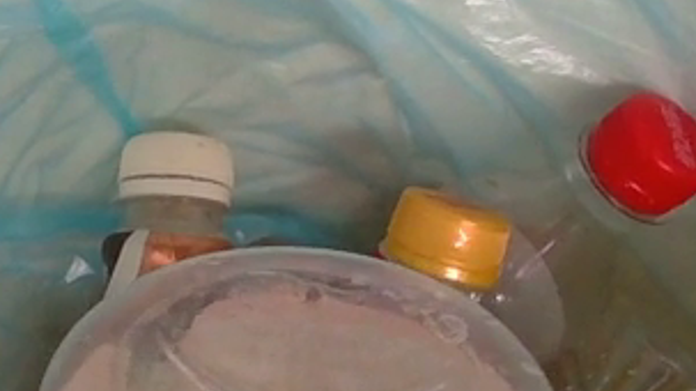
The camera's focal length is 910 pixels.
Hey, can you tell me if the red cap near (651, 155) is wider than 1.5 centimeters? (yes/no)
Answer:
yes
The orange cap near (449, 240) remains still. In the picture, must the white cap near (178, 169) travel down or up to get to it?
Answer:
down
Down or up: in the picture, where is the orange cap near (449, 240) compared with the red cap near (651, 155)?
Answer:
down
